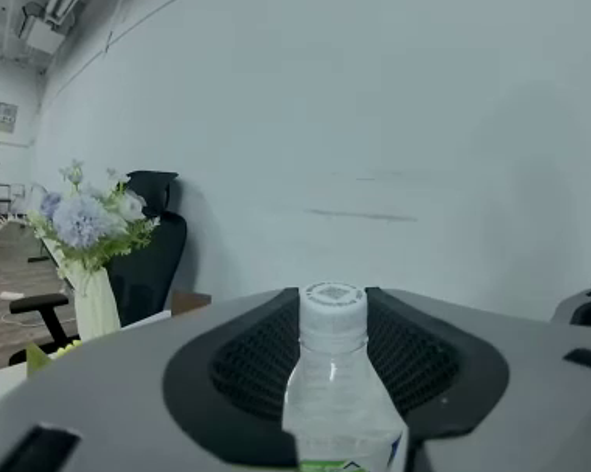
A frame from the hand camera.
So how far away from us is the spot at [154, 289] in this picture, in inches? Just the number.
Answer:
31.3
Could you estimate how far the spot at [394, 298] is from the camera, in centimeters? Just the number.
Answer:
9.5
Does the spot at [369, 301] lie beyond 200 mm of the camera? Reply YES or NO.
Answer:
NO
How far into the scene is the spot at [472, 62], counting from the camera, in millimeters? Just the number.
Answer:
388
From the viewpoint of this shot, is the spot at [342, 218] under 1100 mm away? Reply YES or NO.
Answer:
YES
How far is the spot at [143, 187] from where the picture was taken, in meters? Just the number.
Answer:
0.861
